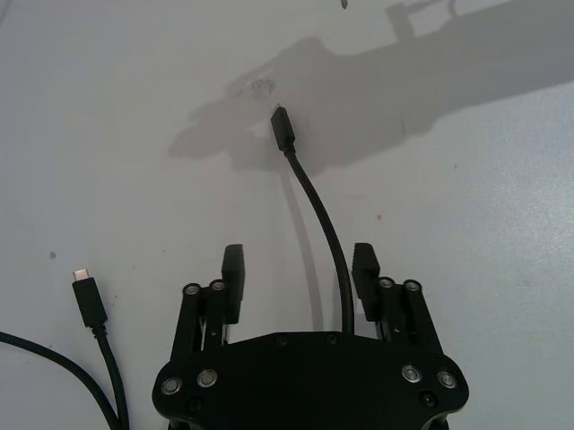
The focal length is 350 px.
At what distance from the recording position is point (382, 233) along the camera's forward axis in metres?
0.208

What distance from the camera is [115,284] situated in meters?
0.246

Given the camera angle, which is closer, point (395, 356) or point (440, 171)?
point (395, 356)

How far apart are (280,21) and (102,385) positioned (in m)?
0.293

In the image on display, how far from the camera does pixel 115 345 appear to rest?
8.99 inches

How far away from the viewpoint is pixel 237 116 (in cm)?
27.2

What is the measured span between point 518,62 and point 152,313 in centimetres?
28.7

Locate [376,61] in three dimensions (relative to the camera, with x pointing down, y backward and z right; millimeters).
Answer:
(-105, -249, 62)

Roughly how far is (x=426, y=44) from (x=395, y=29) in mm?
27

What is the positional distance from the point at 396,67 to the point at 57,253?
0.286m

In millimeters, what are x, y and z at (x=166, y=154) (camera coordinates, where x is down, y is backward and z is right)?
(-44, -282, -98)

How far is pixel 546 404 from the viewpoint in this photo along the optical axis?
6.41 inches

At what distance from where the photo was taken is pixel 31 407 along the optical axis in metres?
0.223

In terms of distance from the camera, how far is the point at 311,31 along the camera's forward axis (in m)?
0.274

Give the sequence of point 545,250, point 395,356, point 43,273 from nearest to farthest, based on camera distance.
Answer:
point 395,356 → point 545,250 → point 43,273

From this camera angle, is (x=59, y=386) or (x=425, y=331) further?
(x=59, y=386)

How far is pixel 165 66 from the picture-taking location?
0.315m

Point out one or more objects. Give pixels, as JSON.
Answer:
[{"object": "data cable", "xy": [316, 202]}, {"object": "plug", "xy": [282, 132]}]
